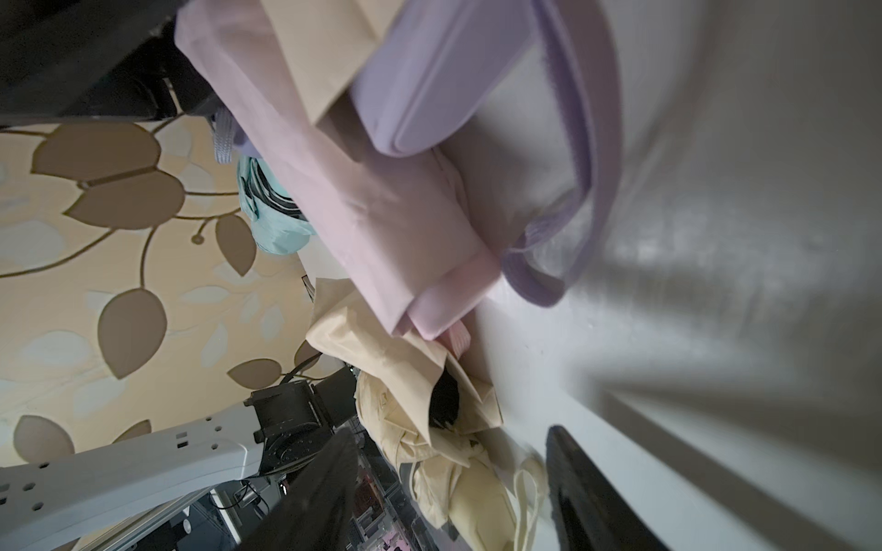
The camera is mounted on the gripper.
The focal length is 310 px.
claw tip to the lilac handle distance: 53 millimeters.
